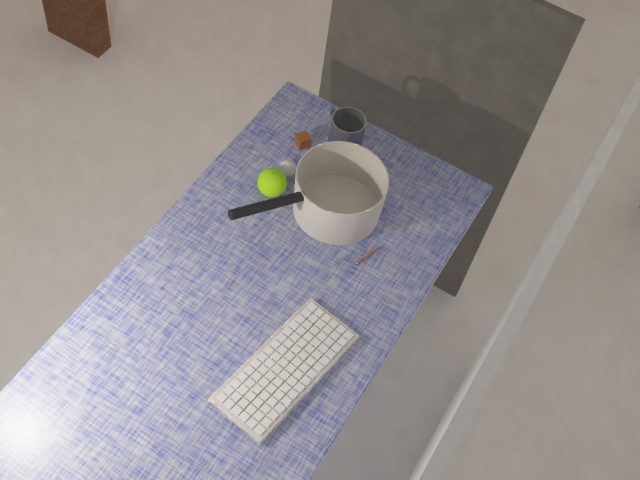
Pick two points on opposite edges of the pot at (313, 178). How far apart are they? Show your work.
Physical size ≈ 19.2 cm
Opposite edges: (301, 227), (322, 143)
Apparent size = √((322 − 301)² + (227 − 143)²) = 87 px
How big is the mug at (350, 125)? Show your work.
Physical size ≈ 7.9 cm
Opposite edges: (331, 123), (365, 127)
Apparent size = √((365 − 331)² + (127 − 123)²) = 34 px
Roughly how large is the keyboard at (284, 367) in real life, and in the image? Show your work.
Physical size ≈ 30.0 cm
Opposite edges: (233, 422), (333, 315)
Apparent size = √((333 − 233)² + (422 − 315)²) = 146 px
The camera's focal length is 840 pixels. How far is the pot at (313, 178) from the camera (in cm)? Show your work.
Distance = focal length × physical size / apparent size = 840 × 19.2 / 87 = 185.4 cm
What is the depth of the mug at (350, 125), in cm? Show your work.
Distance = focal length × physical size / apparent size = 840 × 7.9 / 34 = 195.2 cm
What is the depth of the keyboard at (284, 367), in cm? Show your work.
Distance = focal length × physical size / apparent size = 840 × 30.0 / 146 = 172.6 cm
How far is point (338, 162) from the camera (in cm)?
189.1
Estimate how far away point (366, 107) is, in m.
2.326
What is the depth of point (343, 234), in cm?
178.8
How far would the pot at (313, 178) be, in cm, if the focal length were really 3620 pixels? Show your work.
Distance = focal length × physical size / apparent size = 3620 × 19.2 / 87 = 798.9 cm
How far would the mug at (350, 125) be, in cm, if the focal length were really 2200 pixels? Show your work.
Distance = focal length × physical size / apparent size = 2200 × 7.9 / 34 = 511.2 cm
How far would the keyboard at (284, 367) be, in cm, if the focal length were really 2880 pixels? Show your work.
Distance = focal length × physical size / apparent size = 2880 × 30.0 / 146 = 591.8 cm
